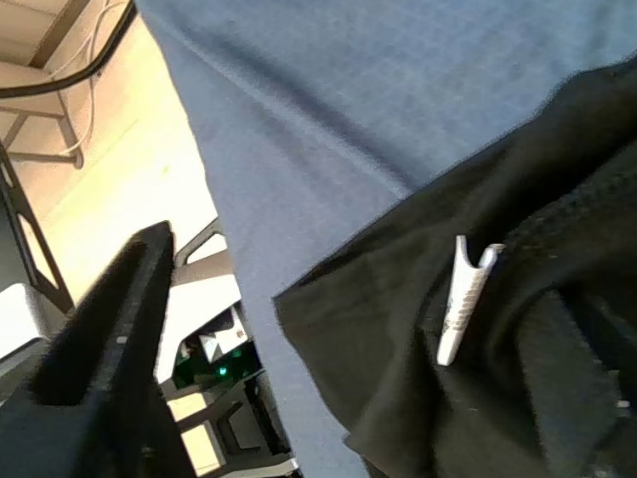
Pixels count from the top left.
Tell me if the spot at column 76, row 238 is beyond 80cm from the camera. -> yep
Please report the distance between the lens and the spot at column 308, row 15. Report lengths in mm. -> Maybe 267mm.
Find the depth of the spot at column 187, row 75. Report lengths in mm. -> 323mm from the camera.
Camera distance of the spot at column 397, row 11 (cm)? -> It's 24.3cm away.
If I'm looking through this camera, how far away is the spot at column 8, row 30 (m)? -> 1.791m from the camera.
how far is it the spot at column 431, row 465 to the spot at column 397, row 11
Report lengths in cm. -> The distance is about 19.2cm.
